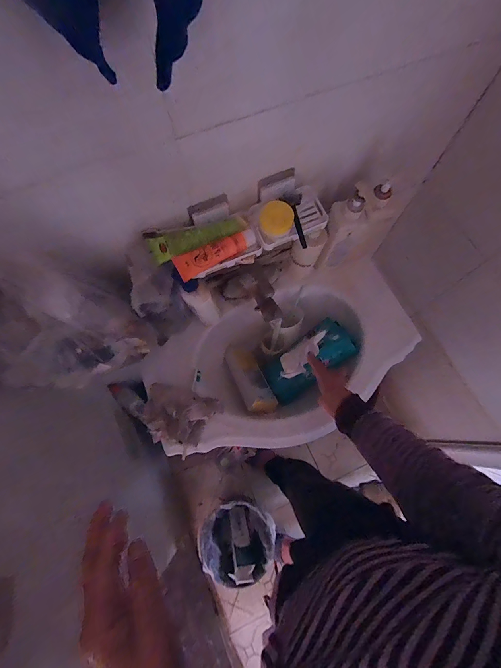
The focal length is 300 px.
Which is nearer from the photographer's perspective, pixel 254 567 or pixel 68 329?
pixel 68 329

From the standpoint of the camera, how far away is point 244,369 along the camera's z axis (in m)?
0.742

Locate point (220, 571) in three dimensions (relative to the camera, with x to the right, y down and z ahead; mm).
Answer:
(-97, 759, 967)

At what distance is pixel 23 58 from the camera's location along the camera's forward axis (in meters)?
0.349

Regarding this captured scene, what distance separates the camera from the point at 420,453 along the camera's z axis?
1.376ft

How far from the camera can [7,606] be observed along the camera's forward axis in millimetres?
354

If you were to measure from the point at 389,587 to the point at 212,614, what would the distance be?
4.141 feet

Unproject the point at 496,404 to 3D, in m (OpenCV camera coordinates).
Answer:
(0.645, 0.184, 0.792)

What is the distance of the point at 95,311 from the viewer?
464 millimetres

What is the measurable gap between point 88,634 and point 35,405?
576 millimetres

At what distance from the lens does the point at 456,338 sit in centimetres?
81.1

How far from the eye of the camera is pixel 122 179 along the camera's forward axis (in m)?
0.458

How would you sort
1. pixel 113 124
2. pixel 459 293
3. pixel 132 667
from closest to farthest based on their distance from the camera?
pixel 132 667 < pixel 113 124 < pixel 459 293

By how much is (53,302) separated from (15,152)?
0.187m

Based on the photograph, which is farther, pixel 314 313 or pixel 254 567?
pixel 254 567

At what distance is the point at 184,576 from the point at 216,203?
1342 millimetres

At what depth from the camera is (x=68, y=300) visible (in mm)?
434

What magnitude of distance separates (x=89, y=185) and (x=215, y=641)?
149.9 centimetres

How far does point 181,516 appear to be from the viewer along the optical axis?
3.953 ft

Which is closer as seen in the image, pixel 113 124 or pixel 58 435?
pixel 113 124

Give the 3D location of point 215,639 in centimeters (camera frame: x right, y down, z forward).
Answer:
(-12.9, 111.9, 110.6)

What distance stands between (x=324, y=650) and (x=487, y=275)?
743 mm

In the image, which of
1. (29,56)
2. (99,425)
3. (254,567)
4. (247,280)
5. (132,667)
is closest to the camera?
(132,667)
